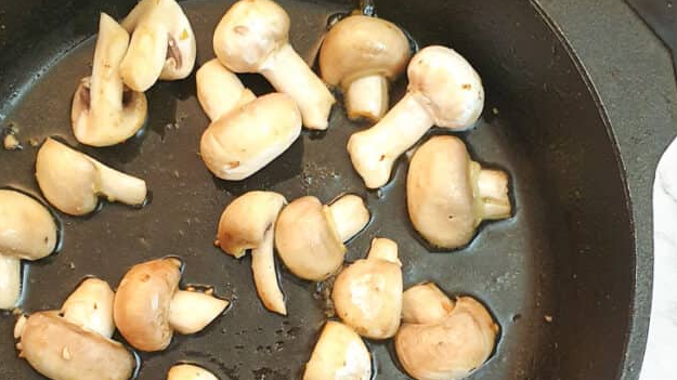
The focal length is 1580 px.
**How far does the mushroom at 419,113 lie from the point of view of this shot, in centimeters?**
About 53 cm from the camera.

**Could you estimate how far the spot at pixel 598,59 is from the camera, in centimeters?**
The camera is 48 cm from the spot at pixel 598,59.

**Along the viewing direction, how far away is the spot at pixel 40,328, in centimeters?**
52 cm, roughly.

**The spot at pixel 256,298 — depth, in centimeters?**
I'd say 54 cm.

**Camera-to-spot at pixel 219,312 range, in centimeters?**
53 cm.

